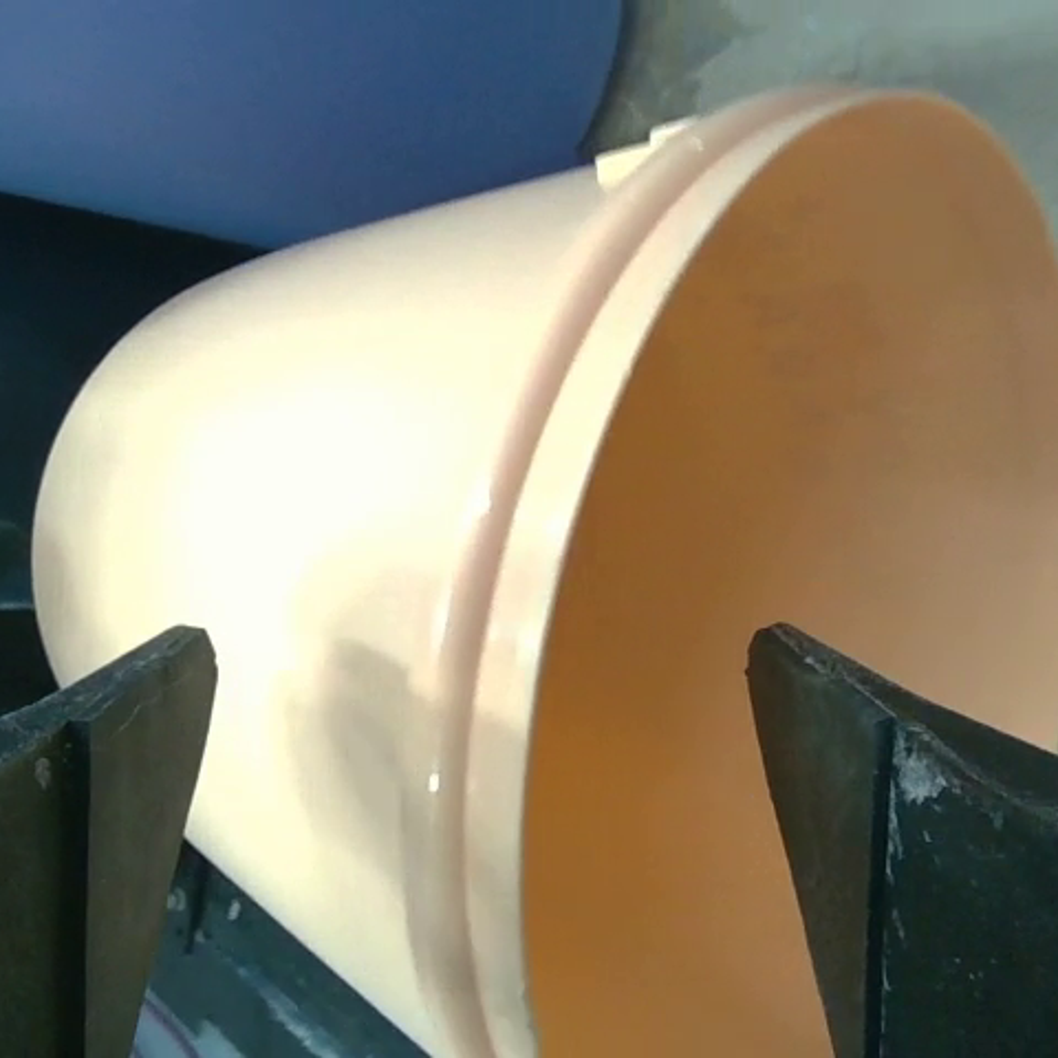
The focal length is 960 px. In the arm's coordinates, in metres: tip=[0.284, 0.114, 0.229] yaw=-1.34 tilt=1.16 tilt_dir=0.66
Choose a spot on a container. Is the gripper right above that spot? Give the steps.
Container: pixel (261, 122)
Spot straight below the gripper: (479, 643)
Error right in the picture ≈ -0.145 m
Error up in the picture ≈ 0.164 m
Picture right, in the arm's axes = (cos(yaw), sin(yaw)) = (cos(-1.34), sin(-1.34)) = (0.229, -0.973)
Picture up, in the arm's axes = (-sin(yaw), cos(yaw)) = (0.973, 0.229)
Move = error right × picture right + error up × picture up = -0.145 × (0.229, -0.973) + 0.164 × (0.973, 0.229) = (0.126, 0.179) m
Target = tip + move = (0.284, 0.114) + (0.126, 0.179) = (0.410, 0.293) m
Distance to move = √(0.126² + 0.179²) = 0.219 m
Lined up (within 0.02 m)? 0.219 ≥ 0.02, so no
